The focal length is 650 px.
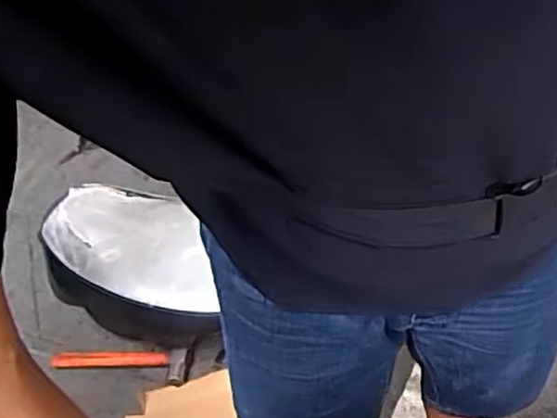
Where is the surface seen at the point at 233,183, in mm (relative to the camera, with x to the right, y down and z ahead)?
(-22, -13, 348)

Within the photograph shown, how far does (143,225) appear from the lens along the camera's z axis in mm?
1397

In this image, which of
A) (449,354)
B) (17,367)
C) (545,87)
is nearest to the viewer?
(545,87)

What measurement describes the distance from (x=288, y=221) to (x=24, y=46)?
0.21 m

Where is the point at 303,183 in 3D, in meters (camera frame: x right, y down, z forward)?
(0.013, -0.013, 0.326)

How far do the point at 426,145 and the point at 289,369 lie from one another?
1.327 ft

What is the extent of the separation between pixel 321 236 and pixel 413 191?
88 mm

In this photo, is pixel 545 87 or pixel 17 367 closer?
pixel 545 87

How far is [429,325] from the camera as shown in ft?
1.91

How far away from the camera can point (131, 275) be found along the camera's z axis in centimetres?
133.0

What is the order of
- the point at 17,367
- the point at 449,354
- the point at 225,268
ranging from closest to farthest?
the point at 17,367, the point at 225,268, the point at 449,354

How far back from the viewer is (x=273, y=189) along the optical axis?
0.35m

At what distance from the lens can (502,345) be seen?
66.2cm

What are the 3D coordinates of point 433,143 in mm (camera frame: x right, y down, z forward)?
(65, -28, 268)

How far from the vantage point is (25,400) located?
0.915 ft

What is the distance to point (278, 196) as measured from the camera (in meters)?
0.36

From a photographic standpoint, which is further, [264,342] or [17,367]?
[264,342]

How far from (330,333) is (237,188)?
10.00 inches

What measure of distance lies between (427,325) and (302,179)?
1.028ft

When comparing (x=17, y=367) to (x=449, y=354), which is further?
(x=449, y=354)

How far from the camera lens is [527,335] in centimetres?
65.9

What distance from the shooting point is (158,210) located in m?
1.43

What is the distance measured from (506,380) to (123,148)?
1.989 feet
